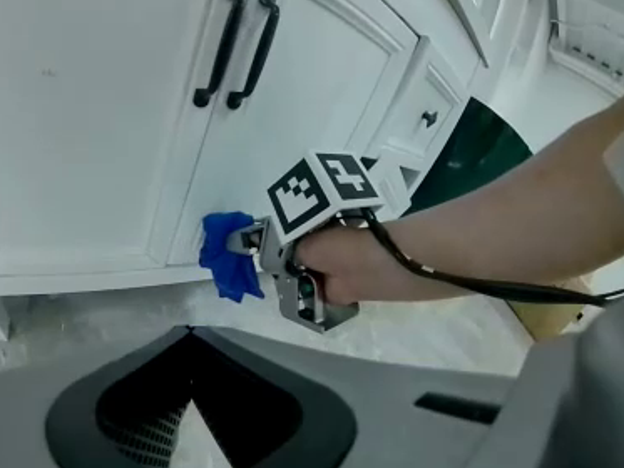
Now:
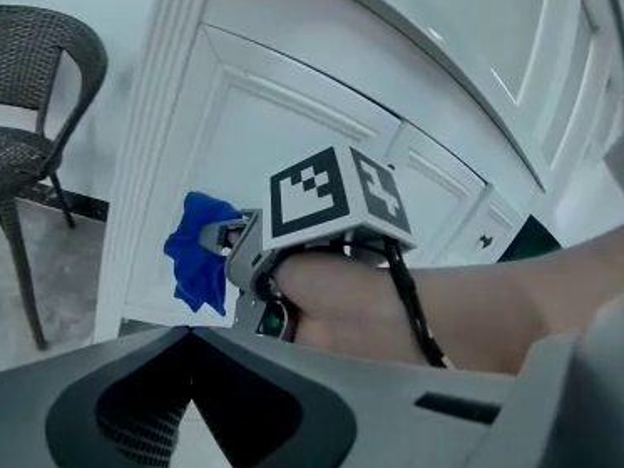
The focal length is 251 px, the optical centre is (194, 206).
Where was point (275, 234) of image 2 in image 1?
moved
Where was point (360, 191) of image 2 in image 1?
moved
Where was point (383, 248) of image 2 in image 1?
moved
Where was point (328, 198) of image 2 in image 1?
moved
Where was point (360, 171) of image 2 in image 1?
moved
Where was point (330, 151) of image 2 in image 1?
moved
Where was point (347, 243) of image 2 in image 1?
moved
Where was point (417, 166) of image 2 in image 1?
out of view
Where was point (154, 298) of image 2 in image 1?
out of view
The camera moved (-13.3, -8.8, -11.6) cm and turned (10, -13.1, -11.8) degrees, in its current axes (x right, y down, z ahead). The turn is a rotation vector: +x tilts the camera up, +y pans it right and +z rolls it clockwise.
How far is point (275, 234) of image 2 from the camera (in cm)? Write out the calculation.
In image 1: it moved, so can't triangulate
Depth by eye ≈ 15.4 cm
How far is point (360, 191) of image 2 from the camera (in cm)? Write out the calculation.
In image 1: it moved, so can't triangulate
Depth by eye ≈ 12.4 cm
